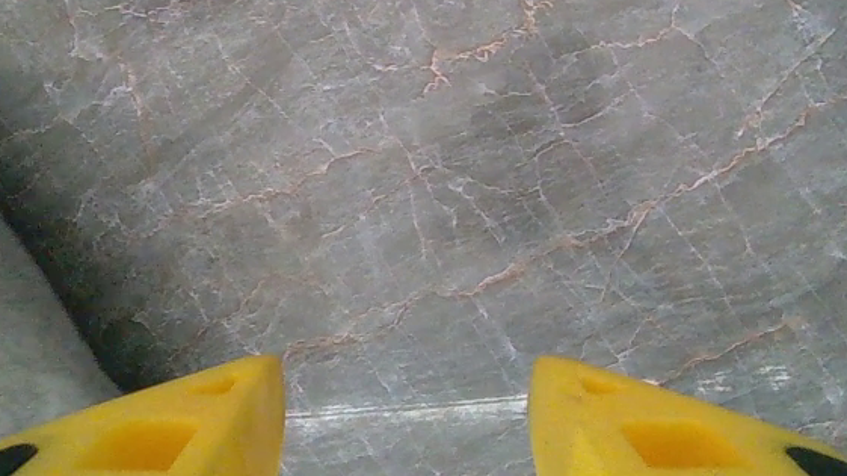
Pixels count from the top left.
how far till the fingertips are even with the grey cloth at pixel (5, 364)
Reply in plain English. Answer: In the gripper's forward direction, the gap from the tips to the grey cloth at pixel (5, 364) measures 0.072 meters.
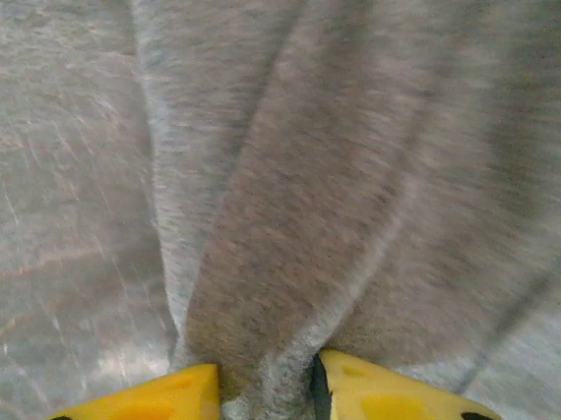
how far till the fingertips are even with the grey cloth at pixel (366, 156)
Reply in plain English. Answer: In the gripper's forward direction, the gap from the tips to the grey cloth at pixel (366, 156) measures 0.034 meters.
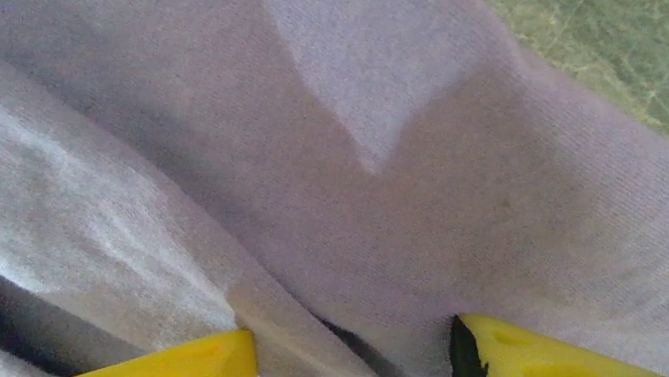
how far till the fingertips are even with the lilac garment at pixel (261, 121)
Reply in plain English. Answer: In the gripper's forward direction, the gap from the tips to the lilac garment at pixel (261, 121) measures 0.011 meters.
